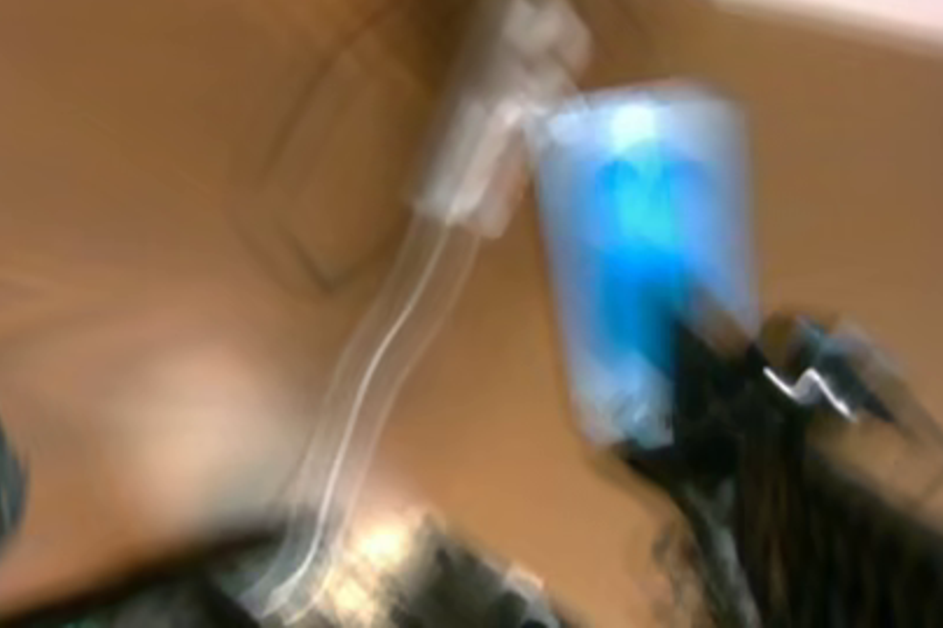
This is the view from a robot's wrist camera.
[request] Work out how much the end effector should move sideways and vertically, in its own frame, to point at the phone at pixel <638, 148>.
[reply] right 11.9 centimetres, down 5.5 centimetres
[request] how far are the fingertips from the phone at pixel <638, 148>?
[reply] 28.3 centimetres
